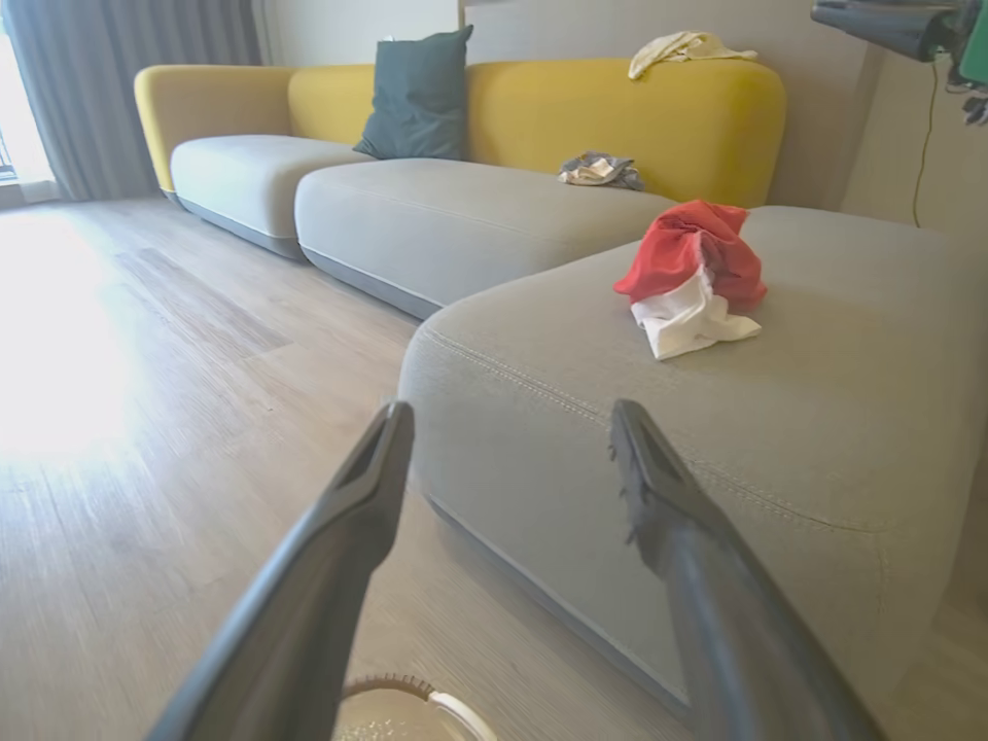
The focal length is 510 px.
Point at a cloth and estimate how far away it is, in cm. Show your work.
Position in the image: (692, 281)
Edge pixels: (670, 209), (706, 346)
Apparent size = sqrt((706 - 670)^2 + (346 - 209)^2) = 142 px
Actual size: about 14.1 cm
Distance from the camera = focal length * actual size / apparent size = 510 * 14.1 / 142 = 50.6 cm
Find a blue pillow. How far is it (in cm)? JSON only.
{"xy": [418, 119], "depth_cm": 162.0}
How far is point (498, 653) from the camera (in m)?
0.59
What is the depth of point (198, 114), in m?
2.15
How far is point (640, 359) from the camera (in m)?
0.48
